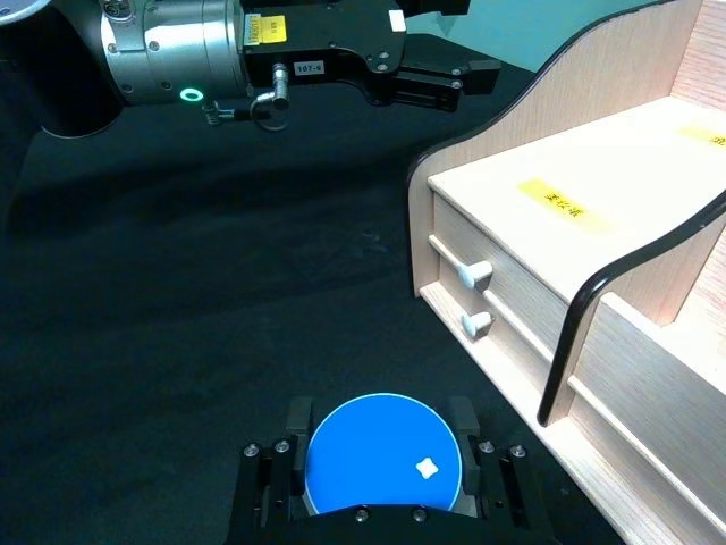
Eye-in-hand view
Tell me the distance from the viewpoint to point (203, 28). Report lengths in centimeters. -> 24.9 centimeters from the camera.
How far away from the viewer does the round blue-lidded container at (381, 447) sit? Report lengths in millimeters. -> Estimated at 163 millimeters.
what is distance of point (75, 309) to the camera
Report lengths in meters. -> Point (75, 309) sits about 0.312 meters away.
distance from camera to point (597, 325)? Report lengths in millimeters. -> Somewhere near 156 millimeters.
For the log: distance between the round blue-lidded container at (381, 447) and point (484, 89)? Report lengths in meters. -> approx 0.211 meters
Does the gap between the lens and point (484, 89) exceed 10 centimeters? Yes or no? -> Yes.
